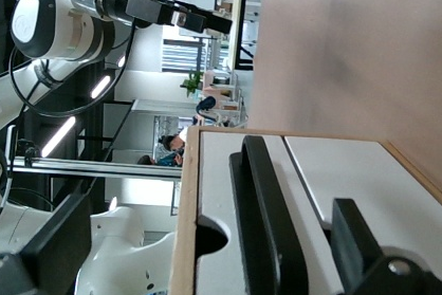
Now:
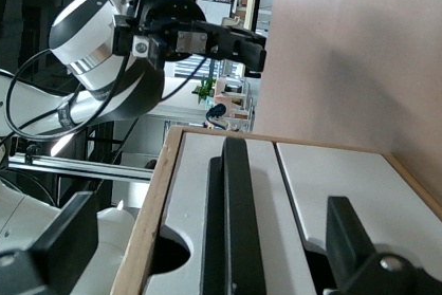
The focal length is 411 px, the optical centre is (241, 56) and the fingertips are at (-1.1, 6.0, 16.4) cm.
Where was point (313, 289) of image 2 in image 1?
[334, 266]
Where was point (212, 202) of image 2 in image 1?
[239, 193]
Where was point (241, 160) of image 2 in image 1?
[263, 156]
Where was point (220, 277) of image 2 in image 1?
[263, 252]
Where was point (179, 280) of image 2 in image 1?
[224, 258]
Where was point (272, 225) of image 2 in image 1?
[295, 210]
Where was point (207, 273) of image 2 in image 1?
[248, 250]
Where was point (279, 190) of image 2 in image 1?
[294, 179]
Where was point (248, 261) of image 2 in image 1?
[287, 237]
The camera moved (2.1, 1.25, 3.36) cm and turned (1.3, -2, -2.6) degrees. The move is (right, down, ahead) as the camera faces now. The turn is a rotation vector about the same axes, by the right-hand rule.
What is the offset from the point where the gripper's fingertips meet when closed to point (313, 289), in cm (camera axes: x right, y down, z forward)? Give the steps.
Match in image 1: (334, 266)
Lens distortion: small
Without the rotation = (334, 266) rotated by (-1.3, 2, 2.6) degrees = (340, 284)
Shift in x = 340 - 313 = 27 px
Pixels from centre = 340 - 241 = 99 px
Depth = (focal length * move right - pixels from centre * move ahead) / shift = (411 * 2.1 - 99 * 3.36) / 27 = (863.1 - 332.64) / 27 = 530.46 / 27 = 19.6 cm
Right of the camera = (x - centre x) * depth / focal length = (313 - 241) * 19.6 / 411 = 3.4 cm
Down from the camera = (y - centre y) * depth / focal length = (289 - 56) * 19.6 / 411 = 11.1 cm
From the fingertips = (right, down, depth) - fingertips = (3.4, 11.1, 19.6) - (-1.1, 6.0, 16.4) = (4.5, 5.1, 3.2) cm
Would closing now pinch that exact spot? no
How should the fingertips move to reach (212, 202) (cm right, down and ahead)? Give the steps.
Match in image 1: (239, 193)
Lens distortion: small
Without the rotation = (239, 193) rotated by (-1.3, 2, 2.6) degrees = (247, 204)
Shift in x = 247 - 212 = 35 px
Pixels from centre = 247 - 241 = 6 px
Depth = (focal length * move right - pixels from centre * move ahead) / shift = (411 * 2.1 - 6 * 3.36) / 35 = (863.1 - 20.16) / 35 = 842.94 / 35 = 24.1 cm
Right of the camera = (x - centre x) * depth / focal length = (212 - 241) * 24.1 / 411 = -1.7 cm
Down from the camera = (y - centre y) * depth / focal length = (202 - 56) * 24.1 / 411 = 8.6 cm
From the fingertips = (right, down, depth) - fingertips = (-1.7, 8.6, 24.1) - (-1.1, 6.0, 16.4) = (-0.6, 2.6, 7.7) cm
Would closing now pinch that exact spot? no
